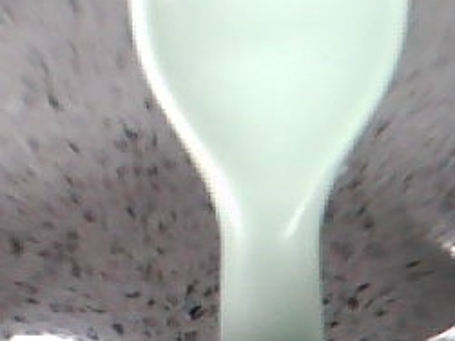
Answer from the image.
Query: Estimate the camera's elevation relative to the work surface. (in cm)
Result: 17.0 cm.
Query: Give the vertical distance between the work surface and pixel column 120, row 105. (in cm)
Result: 0.0 cm.
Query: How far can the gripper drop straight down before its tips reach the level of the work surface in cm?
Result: 5.4 cm.
